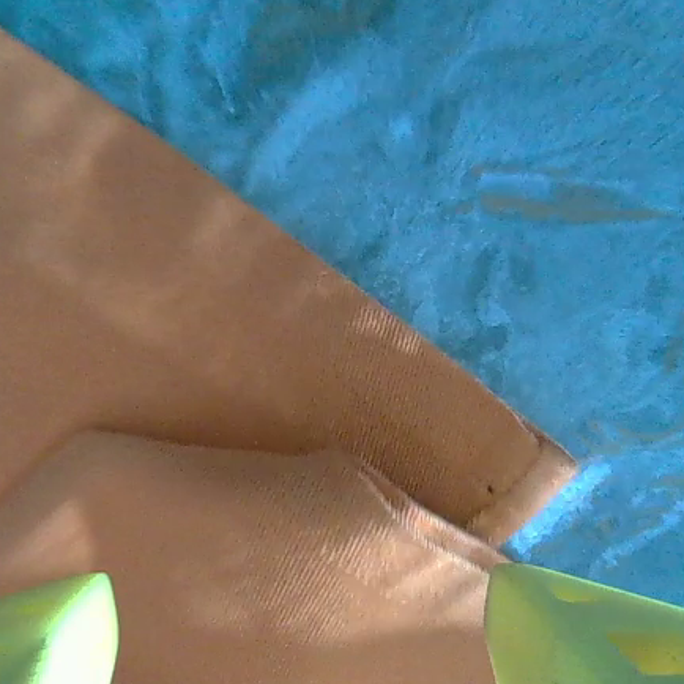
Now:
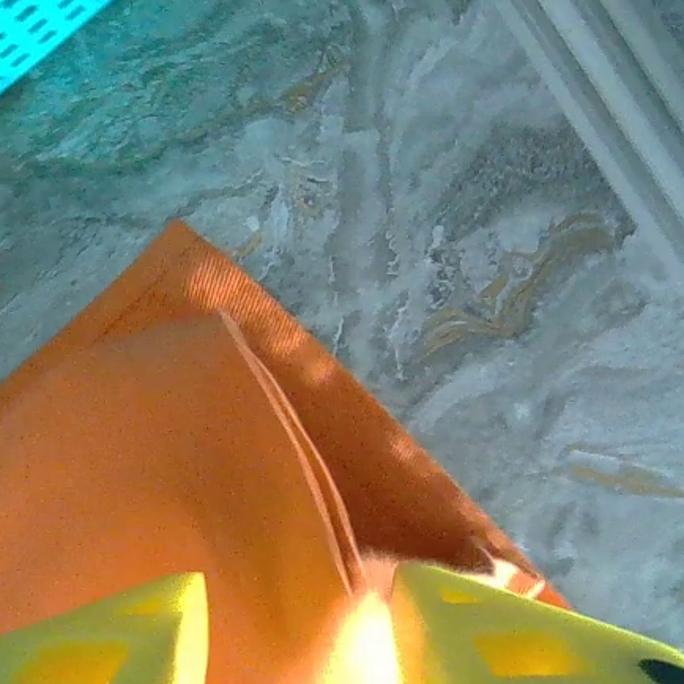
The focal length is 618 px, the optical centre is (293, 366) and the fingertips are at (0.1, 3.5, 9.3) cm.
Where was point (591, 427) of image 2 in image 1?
[502, 138]
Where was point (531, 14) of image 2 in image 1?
out of view
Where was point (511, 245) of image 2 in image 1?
out of view
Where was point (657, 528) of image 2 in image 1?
[620, 268]
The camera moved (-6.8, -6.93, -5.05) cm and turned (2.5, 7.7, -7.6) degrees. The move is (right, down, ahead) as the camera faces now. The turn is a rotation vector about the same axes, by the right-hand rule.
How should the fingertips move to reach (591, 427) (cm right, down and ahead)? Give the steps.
In image 1: (502, 138)
Lens distortion: small
With the camera's turn undone = (502, 138) rotated by (-2.5, -7.7, 7.6) degrees = (436, 199)
Shift in y = 199 - 427 = -228 px
Pixels from centre = 199 - 366 = -167 px
Depth = (focal length * move down - pixels from centre * move ahead) / shift = (618 * (-6.93) - (-167) * (-5.05)) / (-228) = (-4282.74 - 843.35) / (-228) = -5126.09 / (-228) = 22.5 cm
Right of the camera = (x - centre x) * depth / focal length = (591 - 293) * 22.5 / 618 = 10.8 cm
Down from the camera = (y - centre y) * depth / focal length = (427 - 366) * 22.5 / 618 = 2.2 cm
Offset = (right, down, depth) - fingertips = (10.8, 2.2, 22.5) - (0.1, 3.5, 9.3) = (10.7, -1.3, 13.2) cm
Between the fingers? no
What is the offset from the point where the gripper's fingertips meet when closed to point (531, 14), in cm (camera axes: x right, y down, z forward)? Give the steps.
In image 1: out of view, so can't triangulate
Estimated depth ≈ 20.4 cm
Right of the camera ≈ 8.0 cm
Down from the camera ≈ -11.8 cm
Offset = (right, down, depth) - fingertips = (8.0, -11.8, 20.4) - (0.1, 3.5, 9.3) = (7.9, -15.3, 11.1) cm
Between the fingers? no
